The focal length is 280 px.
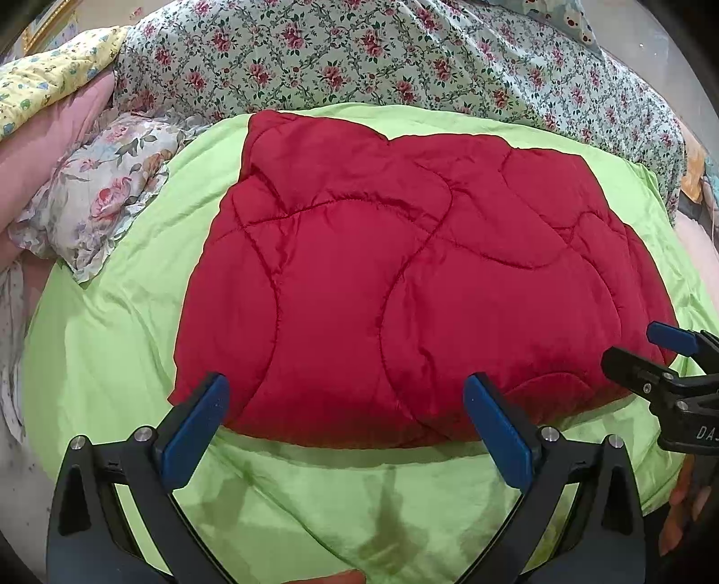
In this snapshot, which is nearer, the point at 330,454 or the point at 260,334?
the point at 260,334

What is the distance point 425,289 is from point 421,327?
0.024 m

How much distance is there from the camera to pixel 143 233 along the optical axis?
13.21 inches

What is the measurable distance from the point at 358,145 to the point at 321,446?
0.784 feet

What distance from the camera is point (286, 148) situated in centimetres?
21.1

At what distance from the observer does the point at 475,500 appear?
0.156 metres

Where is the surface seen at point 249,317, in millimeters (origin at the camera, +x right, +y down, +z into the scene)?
(-57, 14, 155)

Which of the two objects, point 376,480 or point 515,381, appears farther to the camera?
point 376,480

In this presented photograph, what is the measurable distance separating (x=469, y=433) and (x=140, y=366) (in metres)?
0.299

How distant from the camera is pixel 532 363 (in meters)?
0.134

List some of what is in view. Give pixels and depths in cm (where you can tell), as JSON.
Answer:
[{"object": "floral duvet", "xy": [381, 57], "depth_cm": 37.1}, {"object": "red quilted garment", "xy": [403, 288], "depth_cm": 16.2}, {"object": "pink pillow", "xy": [50, 136]}, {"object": "lime green sheet", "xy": [111, 359]}, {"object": "rose-print pillow", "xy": [99, 202]}]

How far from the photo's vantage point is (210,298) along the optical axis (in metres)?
0.161

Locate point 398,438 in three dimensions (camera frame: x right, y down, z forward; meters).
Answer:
(0.031, 0.086, 0.147)

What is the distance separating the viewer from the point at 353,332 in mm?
151

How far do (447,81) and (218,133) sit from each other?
464mm

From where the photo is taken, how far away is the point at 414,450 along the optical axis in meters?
0.185

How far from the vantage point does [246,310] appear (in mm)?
157

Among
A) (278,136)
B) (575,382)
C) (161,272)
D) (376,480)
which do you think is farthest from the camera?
(161,272)
